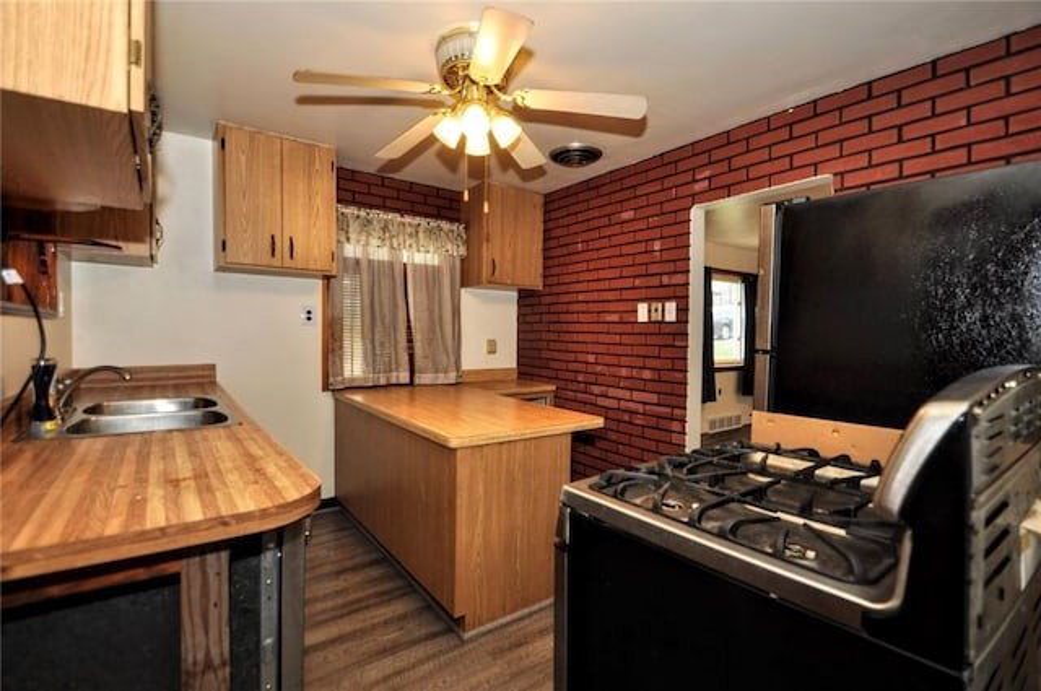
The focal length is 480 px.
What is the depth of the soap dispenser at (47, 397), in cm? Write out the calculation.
Endpoints: (45, 358), (45, 436)
Physical span ≈ 24.4 cm
Apparent span = 436 − 358 = 78 px
Depth = focal length × physical span / apparent span = 480 × 24.4 / 78 = 150.2 cm
